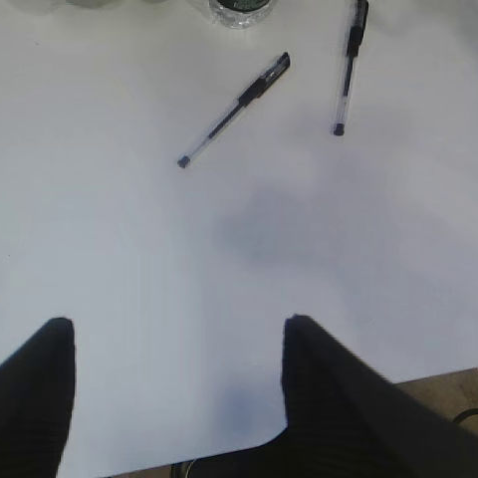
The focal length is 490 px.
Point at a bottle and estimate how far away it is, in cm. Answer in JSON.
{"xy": [232, 17], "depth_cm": 45.6}
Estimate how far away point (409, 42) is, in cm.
47.7
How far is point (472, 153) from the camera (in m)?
0.448
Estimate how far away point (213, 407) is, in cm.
38.0
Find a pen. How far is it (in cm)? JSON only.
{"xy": [267, 79], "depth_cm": 45.2}
